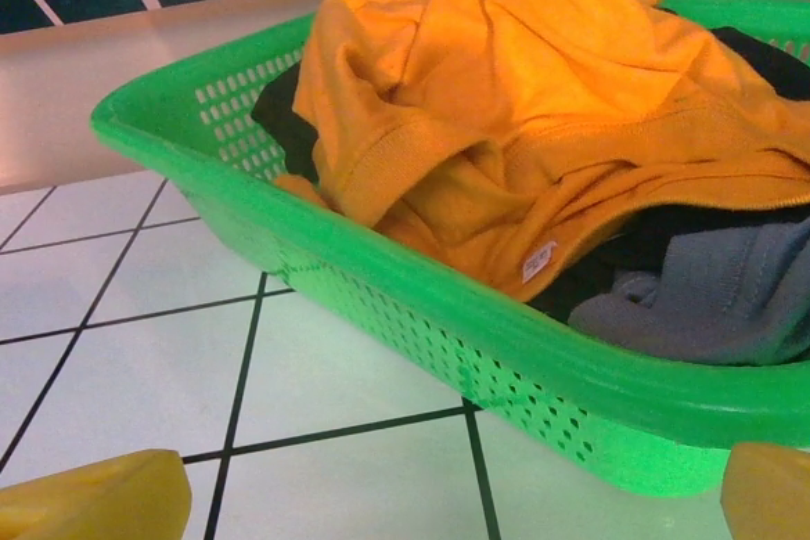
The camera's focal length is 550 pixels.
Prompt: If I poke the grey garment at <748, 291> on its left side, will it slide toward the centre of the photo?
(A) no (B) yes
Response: A

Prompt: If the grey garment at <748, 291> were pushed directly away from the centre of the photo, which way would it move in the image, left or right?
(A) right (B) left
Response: A

